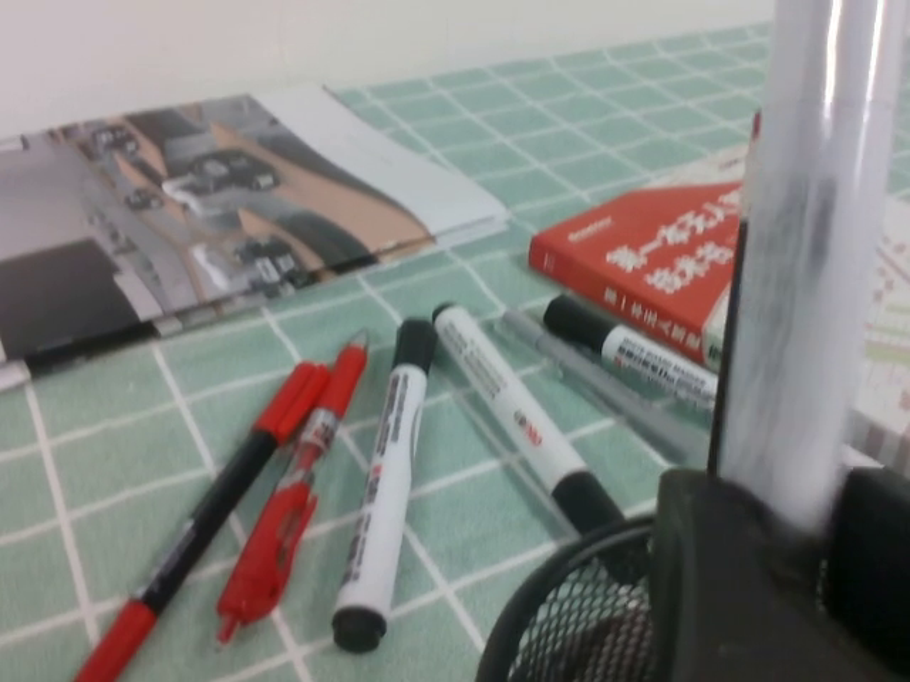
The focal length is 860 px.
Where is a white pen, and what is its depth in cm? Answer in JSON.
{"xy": [367, 583], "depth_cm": 24.5}
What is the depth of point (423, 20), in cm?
60.3
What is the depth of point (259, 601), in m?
0.247
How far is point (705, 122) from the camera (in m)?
0.573
